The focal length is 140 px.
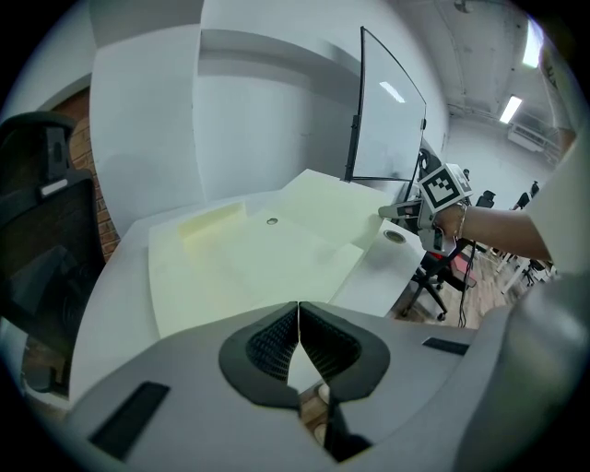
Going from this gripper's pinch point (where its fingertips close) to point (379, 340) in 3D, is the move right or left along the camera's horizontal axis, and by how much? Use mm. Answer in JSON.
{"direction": "right", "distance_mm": 32}

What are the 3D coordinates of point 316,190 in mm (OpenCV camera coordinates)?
(63, -127, 392)

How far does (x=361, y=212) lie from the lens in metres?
0.324

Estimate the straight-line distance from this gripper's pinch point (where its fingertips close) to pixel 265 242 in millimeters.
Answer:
192

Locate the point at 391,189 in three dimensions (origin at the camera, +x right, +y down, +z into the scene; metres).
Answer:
(1.071, -0.497, 1.330)

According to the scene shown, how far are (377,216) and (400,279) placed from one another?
0.525 feet

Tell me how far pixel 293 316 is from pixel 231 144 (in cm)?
74.1

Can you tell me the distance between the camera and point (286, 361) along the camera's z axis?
8.0 centimetres

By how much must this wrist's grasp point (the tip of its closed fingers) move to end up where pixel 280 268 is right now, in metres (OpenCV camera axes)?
(-0.032, 0.005, 0.119)

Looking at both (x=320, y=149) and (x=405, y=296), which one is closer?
(x=320, y=149)

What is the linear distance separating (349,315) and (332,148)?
1047 millimetres

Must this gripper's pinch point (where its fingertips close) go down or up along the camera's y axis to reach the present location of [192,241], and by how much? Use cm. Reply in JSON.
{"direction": "up", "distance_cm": 3.6}

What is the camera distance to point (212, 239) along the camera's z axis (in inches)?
10.89

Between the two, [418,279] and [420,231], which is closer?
[420,231]

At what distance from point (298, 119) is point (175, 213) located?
767mm

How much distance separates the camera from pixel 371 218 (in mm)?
310

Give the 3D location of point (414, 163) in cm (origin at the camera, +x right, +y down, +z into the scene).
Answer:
(120.4, -71.2, 105.8)

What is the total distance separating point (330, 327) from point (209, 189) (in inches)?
29.55

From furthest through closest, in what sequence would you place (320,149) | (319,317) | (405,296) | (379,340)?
(405,296), (320,149), (319,317), (379,340)

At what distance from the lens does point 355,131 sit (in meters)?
0.544

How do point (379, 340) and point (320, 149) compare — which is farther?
point (320, 149)

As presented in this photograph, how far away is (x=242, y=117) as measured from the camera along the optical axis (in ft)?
1.709

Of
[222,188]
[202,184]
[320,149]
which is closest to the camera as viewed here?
[202,184]

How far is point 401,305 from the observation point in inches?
34.19

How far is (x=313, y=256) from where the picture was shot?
0.844ft

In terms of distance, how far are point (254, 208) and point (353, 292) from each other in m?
0.370

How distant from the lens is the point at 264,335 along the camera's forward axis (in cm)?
6.4
